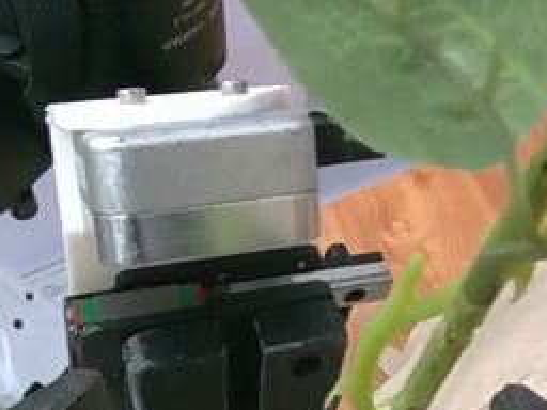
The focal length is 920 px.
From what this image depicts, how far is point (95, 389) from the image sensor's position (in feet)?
0.459

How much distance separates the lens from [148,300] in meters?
0.209

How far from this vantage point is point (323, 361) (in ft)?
0.701

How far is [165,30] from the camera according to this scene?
24.0 cm

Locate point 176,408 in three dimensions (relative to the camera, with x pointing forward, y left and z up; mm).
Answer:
(208, 22, -47)

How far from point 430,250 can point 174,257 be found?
0.561 meters

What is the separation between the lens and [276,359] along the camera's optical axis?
0.209 m

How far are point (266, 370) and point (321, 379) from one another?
16mm

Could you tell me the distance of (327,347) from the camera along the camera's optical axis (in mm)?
212

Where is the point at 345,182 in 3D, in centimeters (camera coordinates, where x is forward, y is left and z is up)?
(83.7, -6.7, 1.9)

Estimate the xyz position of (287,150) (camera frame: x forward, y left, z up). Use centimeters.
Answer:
(17.1, -0.3, 1.0)

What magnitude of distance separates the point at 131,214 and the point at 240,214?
0.067ft

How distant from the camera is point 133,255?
179 mm

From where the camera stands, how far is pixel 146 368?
0.201m

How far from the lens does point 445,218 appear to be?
74.6cm
